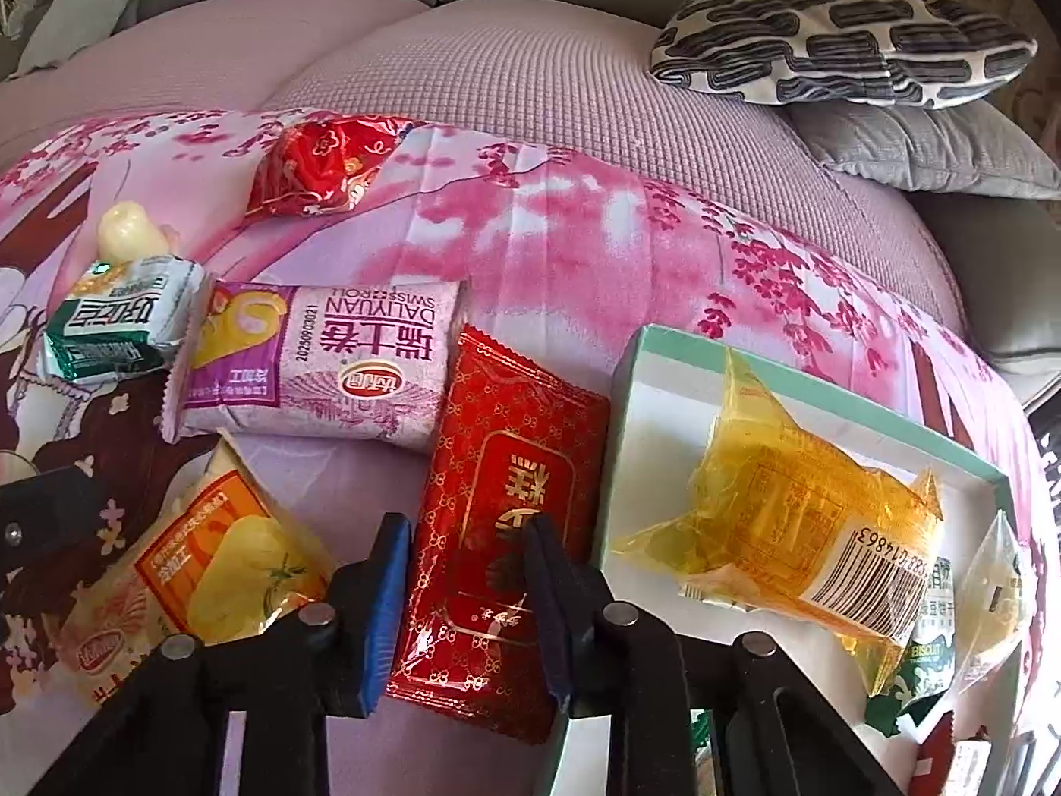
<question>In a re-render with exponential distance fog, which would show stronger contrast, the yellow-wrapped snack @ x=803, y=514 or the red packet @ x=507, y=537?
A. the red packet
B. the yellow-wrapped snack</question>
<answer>B. the yellow-wrapped snack</answer>
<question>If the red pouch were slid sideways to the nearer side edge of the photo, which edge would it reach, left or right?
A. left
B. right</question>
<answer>A. left</answer>
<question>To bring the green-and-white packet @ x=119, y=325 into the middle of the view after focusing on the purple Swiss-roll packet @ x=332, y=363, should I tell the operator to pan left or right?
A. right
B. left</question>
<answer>B. left</answer>
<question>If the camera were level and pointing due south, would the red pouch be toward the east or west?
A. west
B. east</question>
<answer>B. east</answer>
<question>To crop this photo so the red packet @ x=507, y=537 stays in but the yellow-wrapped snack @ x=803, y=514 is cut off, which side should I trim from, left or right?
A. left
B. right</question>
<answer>B. right</answer>
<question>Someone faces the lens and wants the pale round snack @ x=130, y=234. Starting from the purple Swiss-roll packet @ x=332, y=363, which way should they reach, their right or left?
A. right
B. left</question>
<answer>A. right</answer>
